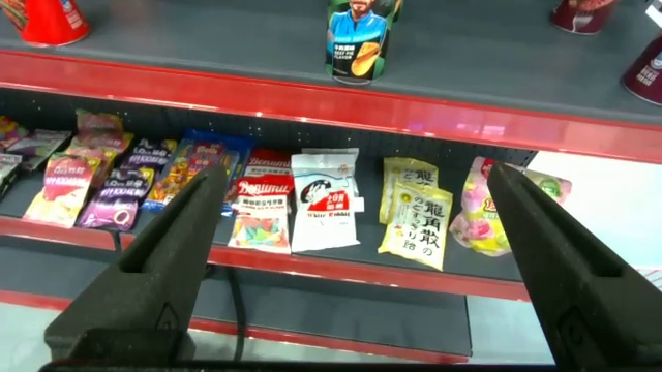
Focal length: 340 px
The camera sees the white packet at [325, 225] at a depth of 71.5 cm.
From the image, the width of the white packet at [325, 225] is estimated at 11.9 cm.
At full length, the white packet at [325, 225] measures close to 21.6 cm.
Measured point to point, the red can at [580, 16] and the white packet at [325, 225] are 53.1 cm apart.
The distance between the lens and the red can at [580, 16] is 45.6 cm.
